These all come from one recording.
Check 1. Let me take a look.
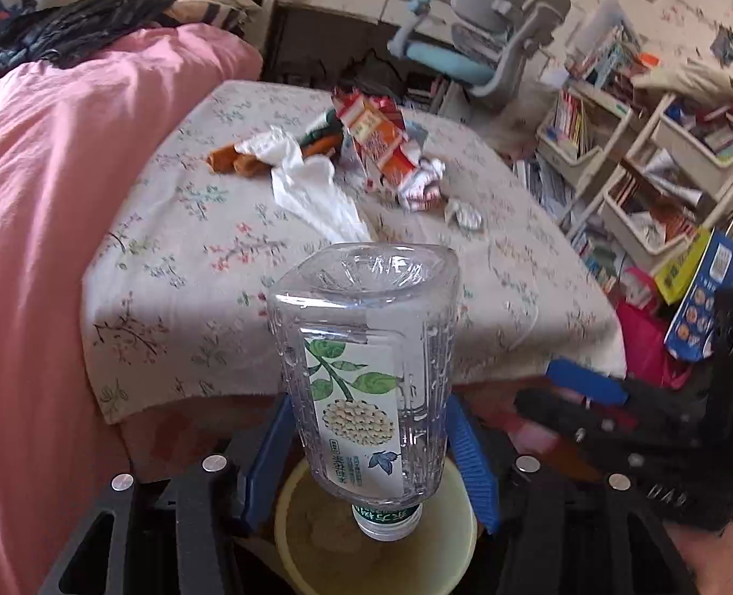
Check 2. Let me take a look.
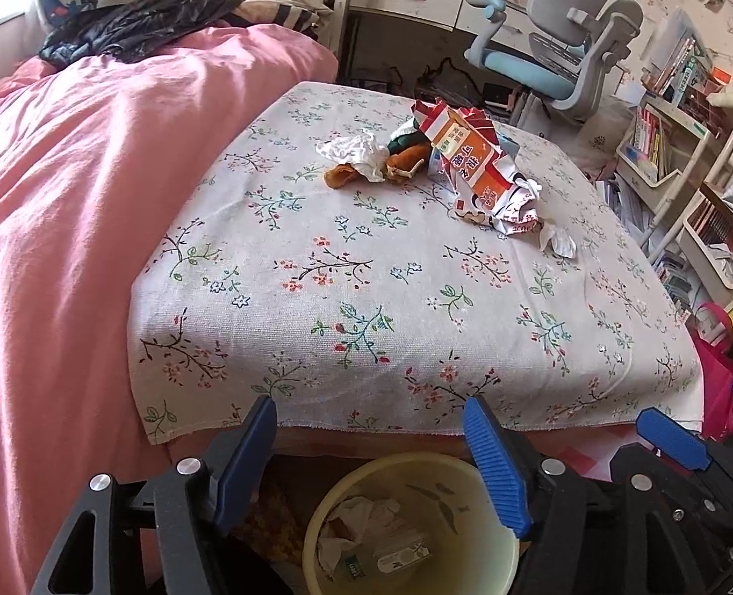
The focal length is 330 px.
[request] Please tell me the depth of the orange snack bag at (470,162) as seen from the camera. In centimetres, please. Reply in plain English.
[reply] It's about 26.1 cm away.
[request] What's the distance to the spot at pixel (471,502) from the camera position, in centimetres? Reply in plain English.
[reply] I'd estimate 31.4 cm.
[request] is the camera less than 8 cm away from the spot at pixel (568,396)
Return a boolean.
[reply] false
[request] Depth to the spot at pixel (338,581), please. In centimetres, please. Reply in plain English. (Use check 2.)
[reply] 34.7 cm, roughly.
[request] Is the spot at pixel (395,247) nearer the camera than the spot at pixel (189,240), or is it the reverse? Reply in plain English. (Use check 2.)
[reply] The spot at pixel (189,240), I think.
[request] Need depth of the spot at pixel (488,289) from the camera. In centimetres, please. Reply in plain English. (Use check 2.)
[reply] It's 21.7 cm away.
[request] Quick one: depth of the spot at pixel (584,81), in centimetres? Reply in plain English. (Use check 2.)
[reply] The spot at pixel (584,81) sits about 59.9 cm away.
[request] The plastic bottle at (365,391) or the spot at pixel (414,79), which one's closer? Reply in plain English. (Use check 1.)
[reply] The plastic bottle at (365,391) is nearer.
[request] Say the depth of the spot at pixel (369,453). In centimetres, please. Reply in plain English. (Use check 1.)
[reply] The depth is 10.3 cm.
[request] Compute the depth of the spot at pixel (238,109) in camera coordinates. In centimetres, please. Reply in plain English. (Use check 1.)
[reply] I'd say 37.6 cm.
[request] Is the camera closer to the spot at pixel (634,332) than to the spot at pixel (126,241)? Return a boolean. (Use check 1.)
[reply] false
